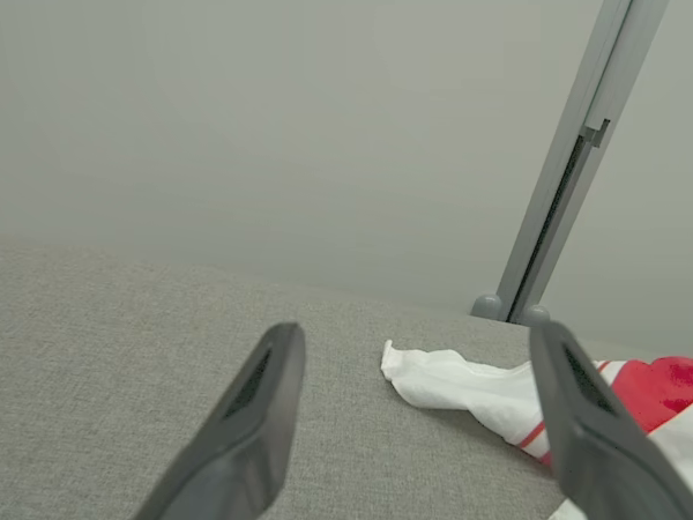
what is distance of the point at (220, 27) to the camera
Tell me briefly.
The depth is 64.9 centimeters.
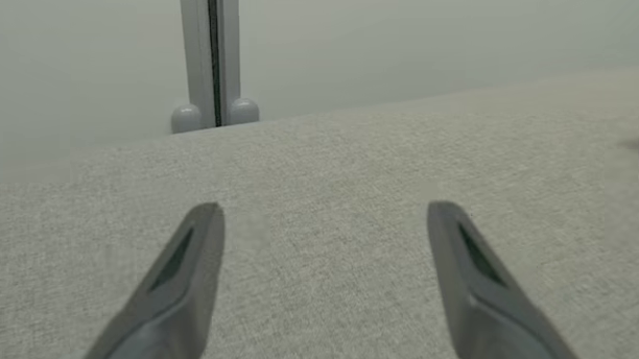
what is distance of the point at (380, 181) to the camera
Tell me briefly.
The depth is 26.2 centimeters.
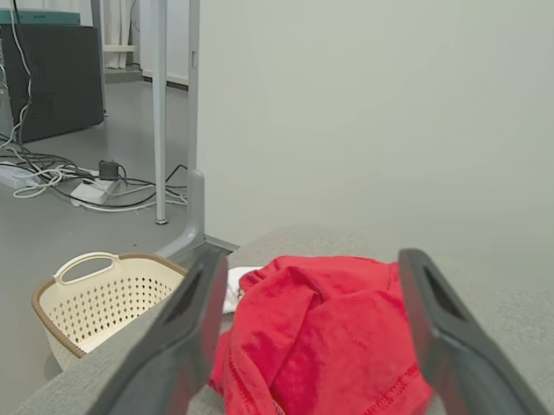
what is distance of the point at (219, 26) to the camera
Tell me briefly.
The depth is 91.8 centimeters.
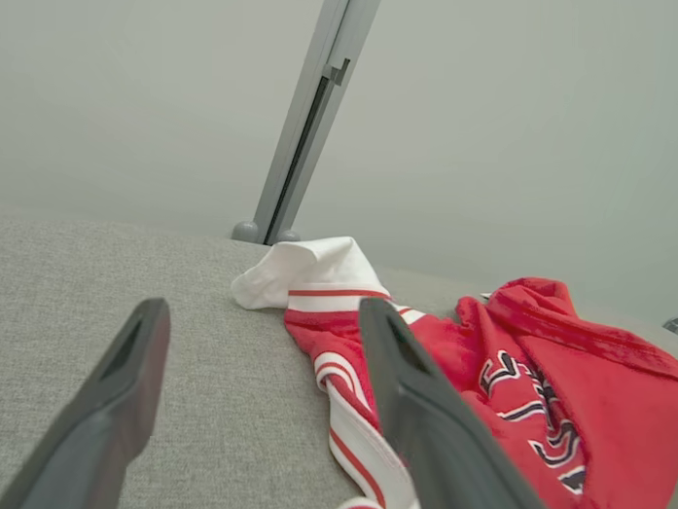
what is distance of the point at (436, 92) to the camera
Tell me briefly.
The depth is 71.9 centimeters.
